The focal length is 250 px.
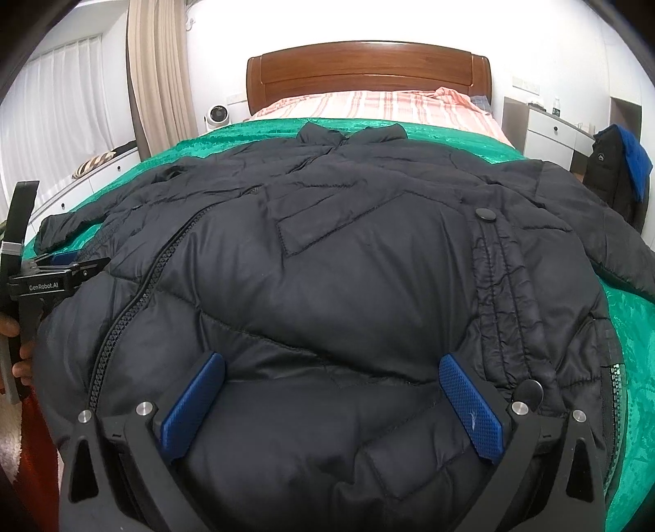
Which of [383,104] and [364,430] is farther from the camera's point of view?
[383,104]

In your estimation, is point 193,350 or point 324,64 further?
point 324,64

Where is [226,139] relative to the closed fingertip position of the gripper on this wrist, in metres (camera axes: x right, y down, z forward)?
(-0.325, -0.471, 0.520)

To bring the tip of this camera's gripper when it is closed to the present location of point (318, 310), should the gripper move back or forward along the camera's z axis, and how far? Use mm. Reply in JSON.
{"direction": "back", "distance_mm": 31}

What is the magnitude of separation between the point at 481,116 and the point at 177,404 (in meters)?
1.623

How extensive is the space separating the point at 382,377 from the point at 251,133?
0.862m

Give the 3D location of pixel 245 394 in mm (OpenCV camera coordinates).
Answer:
(-34, 45, 90)

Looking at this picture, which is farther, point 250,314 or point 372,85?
point 372,85

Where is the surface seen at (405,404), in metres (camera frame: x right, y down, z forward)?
(0.028, 0.048, 0.087)

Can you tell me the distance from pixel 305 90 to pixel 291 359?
6.193ft

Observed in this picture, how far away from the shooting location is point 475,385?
0.072 meters

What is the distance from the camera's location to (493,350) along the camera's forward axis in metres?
0.090

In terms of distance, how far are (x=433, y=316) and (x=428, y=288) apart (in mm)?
12

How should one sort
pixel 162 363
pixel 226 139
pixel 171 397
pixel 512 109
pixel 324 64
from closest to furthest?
1. pixel 171 397
2. pixel 162 363
3. pixel 226 139
4. pixel 512 109
5. pixel 324 64

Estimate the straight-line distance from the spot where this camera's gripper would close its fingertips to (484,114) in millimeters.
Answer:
1596

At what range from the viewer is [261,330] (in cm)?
10.4

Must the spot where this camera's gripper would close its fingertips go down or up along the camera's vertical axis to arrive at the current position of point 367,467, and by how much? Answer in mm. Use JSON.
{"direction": "down", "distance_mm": 25}

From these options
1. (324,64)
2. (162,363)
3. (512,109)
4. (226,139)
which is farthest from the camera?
(324,64)

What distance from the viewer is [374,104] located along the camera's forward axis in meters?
1.128

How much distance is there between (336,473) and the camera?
0.065 meters

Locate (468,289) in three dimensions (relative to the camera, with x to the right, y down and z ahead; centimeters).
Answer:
(6.2, 0.4, 10.3)

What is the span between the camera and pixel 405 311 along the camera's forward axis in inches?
3.88

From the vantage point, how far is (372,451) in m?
0.071

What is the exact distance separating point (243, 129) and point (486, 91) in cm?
150.2

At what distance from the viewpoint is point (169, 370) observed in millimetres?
90

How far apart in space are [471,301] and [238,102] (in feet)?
7.560

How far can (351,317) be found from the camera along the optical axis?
97 millimetres
